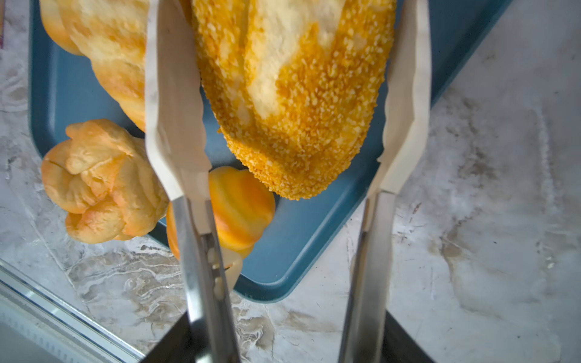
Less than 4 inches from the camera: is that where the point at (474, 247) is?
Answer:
no
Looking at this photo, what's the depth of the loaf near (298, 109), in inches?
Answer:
roughly 3.0 inches
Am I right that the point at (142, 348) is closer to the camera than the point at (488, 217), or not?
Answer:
no
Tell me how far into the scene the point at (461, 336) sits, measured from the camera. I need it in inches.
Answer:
roughly 6.8 inches
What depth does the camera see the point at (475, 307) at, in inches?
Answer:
roughly 6.4 inches
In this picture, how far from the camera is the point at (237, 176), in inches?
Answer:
roughly 5.5 inches
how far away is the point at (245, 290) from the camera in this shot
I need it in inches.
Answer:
roughly 7.5 inches
